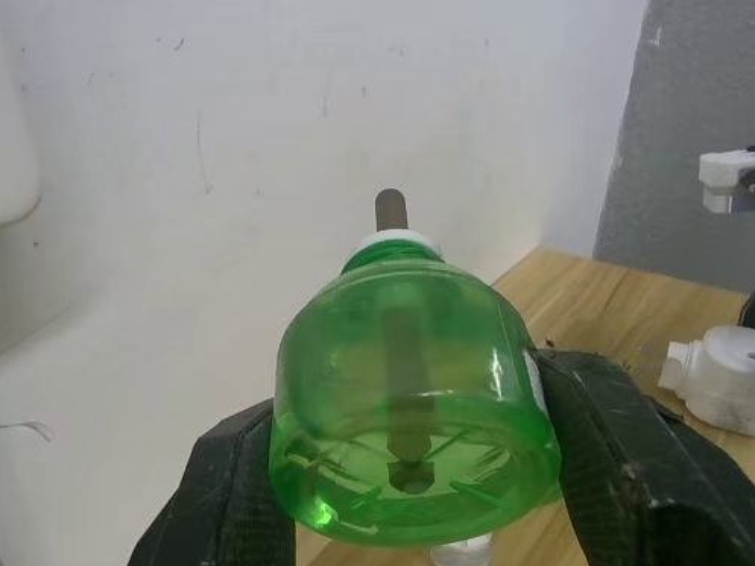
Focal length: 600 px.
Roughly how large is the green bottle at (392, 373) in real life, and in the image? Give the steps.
Physical size ≈ 5.6 cm
Endpoints: (360, 244), (435, 544)
Size in the image = √((435 - 360)² + (544 - 244)²) = 309 px
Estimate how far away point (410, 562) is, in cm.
27.7
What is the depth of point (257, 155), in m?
0.27
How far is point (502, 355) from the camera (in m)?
0.09
